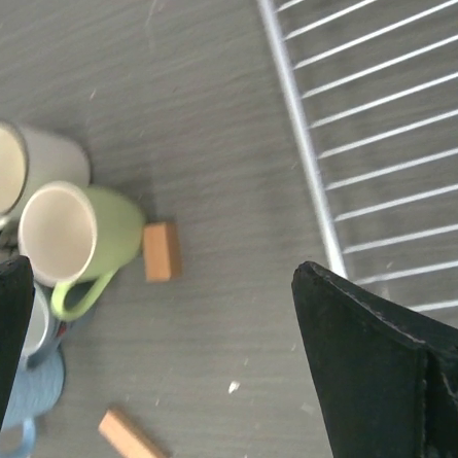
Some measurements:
Q1. If the camera stays put, does the light blue cup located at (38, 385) need to go right or left to end up horizontally centred?
A1. Right.

Q2. is the light blue cup left or right of the wooden block located at (162, 254) in this picture?
A2. Left.

Q3. To reach the wooden block located at (162, 254), which vertical direction in the picture must the light blue cup travel?
A3. Up.

Q4. Advancing 17 centimeters: do the gripper fingertips stop short of the light blue cup?
A4. No.

